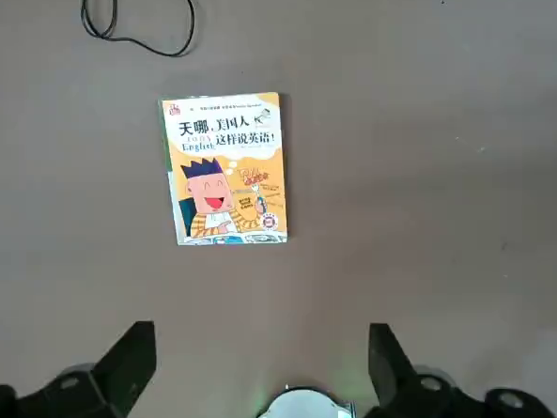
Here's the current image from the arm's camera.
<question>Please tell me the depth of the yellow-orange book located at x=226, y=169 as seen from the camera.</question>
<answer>The yellow-orange book located at x=226, y=169 sits about 579 millimeters away.</answer>
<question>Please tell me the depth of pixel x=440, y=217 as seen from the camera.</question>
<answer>Pixel x=440, y=217 sits about 604 millimeters away.</answer>
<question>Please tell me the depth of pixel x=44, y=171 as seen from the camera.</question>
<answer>Pixel x=44, y=171 sits about 619 millimeters away.</answer>
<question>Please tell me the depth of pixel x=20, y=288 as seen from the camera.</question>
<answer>Pixel x=20, y=288 sits about 689 millimeters away.</answer>
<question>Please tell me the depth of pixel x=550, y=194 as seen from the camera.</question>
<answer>Pixel x=550, y=194 sits about 583 millimeters away.</answer>
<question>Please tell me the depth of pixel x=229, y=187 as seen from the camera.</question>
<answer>Pixel x=229, y=187 sits about 588 millimeters away.</answer>
